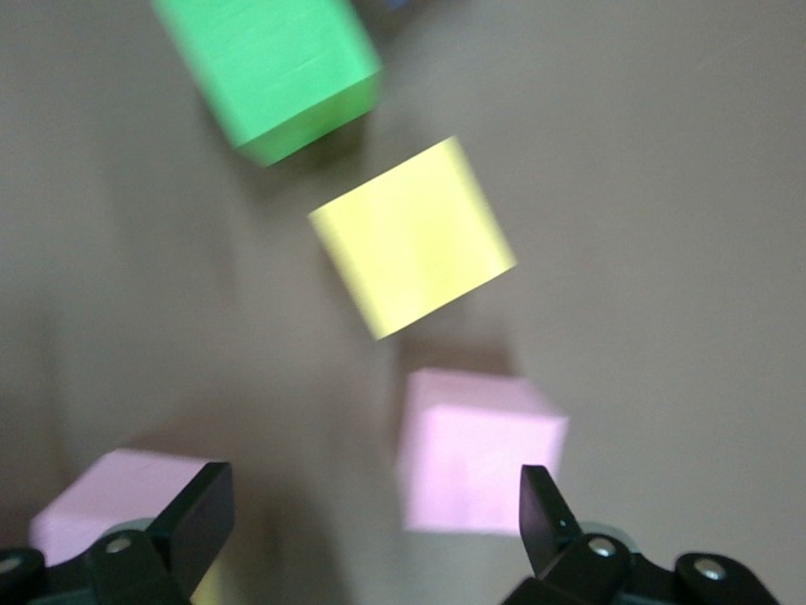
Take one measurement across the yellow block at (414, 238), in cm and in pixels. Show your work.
Actual size ≈ 5.8 cm
Endpoints: (381, 176), (448, 301)
Size in the image = √((448 - 381)² + (301 - 176)²) = 142 px
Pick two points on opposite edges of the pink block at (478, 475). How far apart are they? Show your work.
Actual size ≈ 8.2 cm
Endpoints: (472, 532), (490, 376)
Size in the image = √((490 - 472)² + (532 - 376)²) = 157 px
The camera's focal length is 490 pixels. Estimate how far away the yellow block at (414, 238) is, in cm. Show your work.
Distance = focal length × actual size / size in the image = 490 × 5.8 / 142 = 20.0 cm
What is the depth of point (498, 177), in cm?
26.0
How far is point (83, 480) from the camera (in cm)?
23.0
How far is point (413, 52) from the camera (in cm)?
24.7
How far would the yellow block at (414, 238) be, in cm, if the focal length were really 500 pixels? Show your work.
Distance = focal length × actual size / size in the image = 500 × 5.8 / 142 = 20.4 cm
